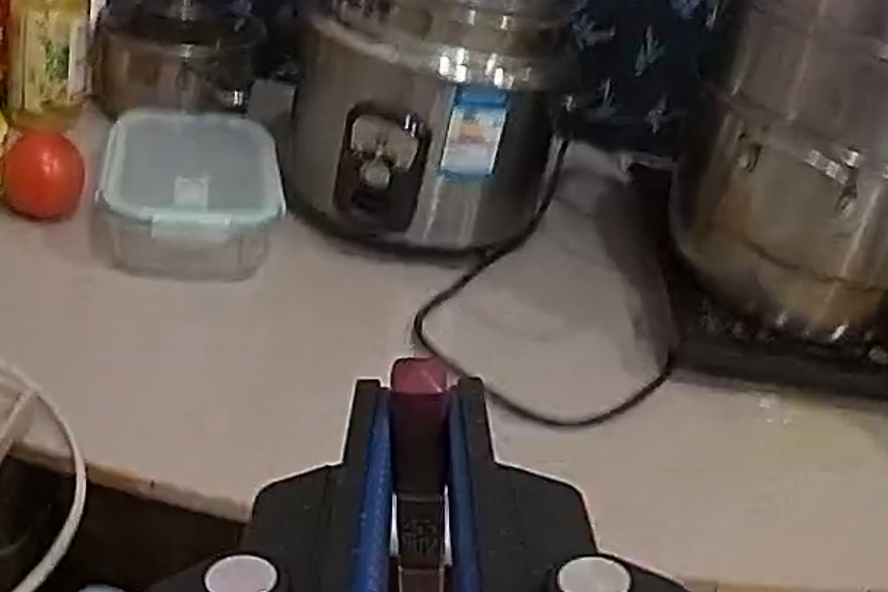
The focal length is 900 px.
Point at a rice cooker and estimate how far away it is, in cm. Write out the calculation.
Pixel: (432, 114)
Endpoints: (297, 67), (558, 116)
Size in the image = sqrt((558 - 297)**2 + (116 - 67)**2) = 266 px
True size ~ 22.9 cm
Depth = focal length * true size / size in the image = 900 * 22.9 / 266 = 77.5 cm
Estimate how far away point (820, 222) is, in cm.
64.2
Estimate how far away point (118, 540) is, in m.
0.533
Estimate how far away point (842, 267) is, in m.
0.653
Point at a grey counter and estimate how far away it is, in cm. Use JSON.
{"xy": [271, 363], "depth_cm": 63.1}
